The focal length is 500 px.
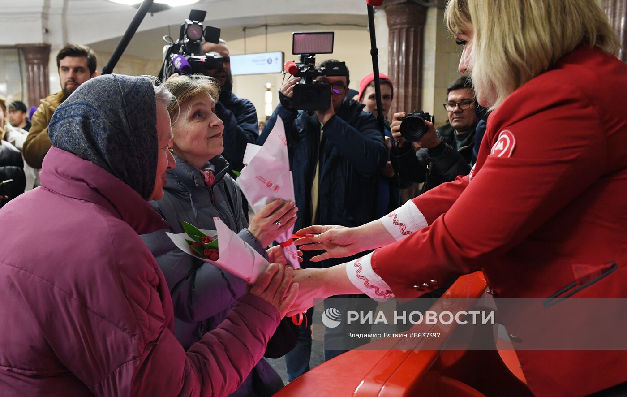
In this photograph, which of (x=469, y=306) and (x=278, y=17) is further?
(x=278, y=17)

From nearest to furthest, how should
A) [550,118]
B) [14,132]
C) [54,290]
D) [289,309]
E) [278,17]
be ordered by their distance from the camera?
[54,290], [550,118], [289,309], [14,132], [278,17]

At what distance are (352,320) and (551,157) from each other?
2086 millimetres

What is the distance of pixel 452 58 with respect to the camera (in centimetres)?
632

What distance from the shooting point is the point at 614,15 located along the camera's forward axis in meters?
3.09

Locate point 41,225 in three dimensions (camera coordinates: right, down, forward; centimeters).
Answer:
(-48, 5, 88)

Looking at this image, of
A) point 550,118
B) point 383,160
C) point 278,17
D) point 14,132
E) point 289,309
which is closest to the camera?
point 550,118

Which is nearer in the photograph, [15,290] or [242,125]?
[15,290]

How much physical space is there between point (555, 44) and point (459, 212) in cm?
41

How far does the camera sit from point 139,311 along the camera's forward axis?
878 millimetres

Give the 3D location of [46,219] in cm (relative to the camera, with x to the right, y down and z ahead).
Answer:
(-48, 4, 89)

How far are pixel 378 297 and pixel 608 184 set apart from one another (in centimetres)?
60

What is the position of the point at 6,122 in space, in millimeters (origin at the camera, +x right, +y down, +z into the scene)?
(-2480, -616, 4016)

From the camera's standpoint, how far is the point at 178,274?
1.40 meters

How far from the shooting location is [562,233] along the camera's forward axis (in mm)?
1056

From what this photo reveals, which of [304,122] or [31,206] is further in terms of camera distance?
[304,122]

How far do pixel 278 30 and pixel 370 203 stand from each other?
8.04 meters

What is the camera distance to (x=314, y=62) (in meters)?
2.81

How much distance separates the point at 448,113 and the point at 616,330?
2286mm

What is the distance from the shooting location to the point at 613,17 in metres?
3.10

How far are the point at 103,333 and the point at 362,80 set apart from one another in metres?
3.35

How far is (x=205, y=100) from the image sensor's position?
172cm

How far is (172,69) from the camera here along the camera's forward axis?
2576 millimetres
